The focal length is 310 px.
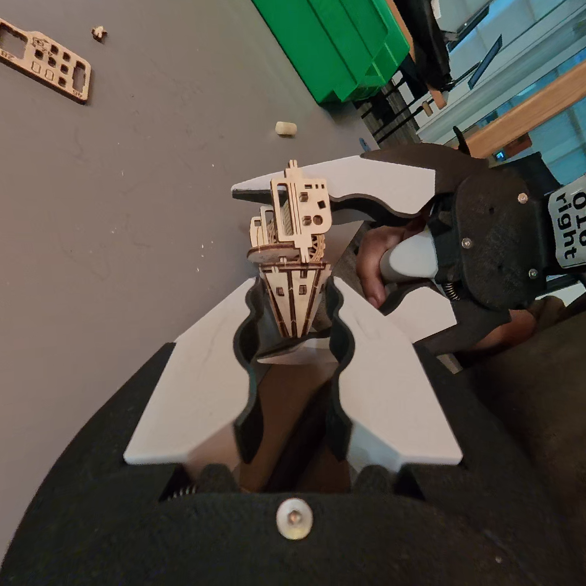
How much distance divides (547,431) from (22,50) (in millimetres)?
327

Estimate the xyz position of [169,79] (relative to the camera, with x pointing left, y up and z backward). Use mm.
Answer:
(79, 137, -209)

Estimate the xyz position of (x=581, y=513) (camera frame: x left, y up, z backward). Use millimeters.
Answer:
(-133, -102, -133)

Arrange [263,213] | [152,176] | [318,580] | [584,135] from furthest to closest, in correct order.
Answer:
[584,135] > [152,176] > [263,213] > [318,580]

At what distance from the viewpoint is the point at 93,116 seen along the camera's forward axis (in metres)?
0.157

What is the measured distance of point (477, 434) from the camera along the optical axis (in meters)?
0.065

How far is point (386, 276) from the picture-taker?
0.659ft

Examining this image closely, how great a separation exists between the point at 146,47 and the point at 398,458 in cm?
26.2

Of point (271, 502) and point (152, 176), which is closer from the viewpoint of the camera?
point (271, 502)

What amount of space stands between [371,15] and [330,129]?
0.109 meters

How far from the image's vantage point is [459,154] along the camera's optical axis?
0.162 m

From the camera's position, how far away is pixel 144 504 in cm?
5.4

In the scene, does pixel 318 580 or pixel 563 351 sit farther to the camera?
pixel 563 351

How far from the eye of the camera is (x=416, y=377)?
80mm

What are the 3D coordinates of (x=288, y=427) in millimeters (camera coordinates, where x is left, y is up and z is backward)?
(2, -75, -166)

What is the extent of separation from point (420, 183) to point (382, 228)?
51mm

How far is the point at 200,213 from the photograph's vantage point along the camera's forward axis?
18.1 centimetres

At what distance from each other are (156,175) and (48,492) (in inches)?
5.99

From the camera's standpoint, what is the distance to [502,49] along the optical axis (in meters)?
4.710

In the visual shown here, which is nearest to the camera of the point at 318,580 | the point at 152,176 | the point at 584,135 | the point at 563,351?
the point at 318,580

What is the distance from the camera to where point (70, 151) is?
140 millimetres

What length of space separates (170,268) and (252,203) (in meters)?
0.089

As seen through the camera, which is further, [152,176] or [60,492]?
[152,176]
